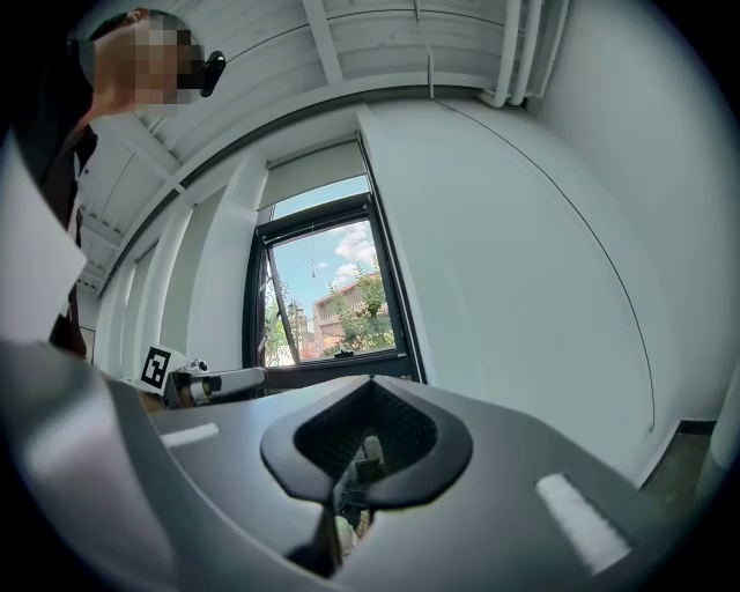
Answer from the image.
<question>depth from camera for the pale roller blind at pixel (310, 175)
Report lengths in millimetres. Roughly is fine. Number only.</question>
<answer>942</answer>
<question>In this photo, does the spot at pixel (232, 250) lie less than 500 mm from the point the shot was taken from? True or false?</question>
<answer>False.</answer>
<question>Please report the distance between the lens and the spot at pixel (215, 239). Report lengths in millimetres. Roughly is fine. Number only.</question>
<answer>596</answer>
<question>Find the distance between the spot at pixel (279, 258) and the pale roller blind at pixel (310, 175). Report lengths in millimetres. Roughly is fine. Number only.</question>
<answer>562</answer>
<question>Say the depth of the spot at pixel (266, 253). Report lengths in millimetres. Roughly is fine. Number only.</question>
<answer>934</answer>
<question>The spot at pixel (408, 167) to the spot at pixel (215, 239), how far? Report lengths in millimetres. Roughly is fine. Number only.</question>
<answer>864</answer>
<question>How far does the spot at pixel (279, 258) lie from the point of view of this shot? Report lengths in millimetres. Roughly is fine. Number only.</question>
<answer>985</answer>
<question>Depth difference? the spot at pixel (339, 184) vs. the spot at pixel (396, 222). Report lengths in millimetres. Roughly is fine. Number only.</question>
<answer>439</answer>
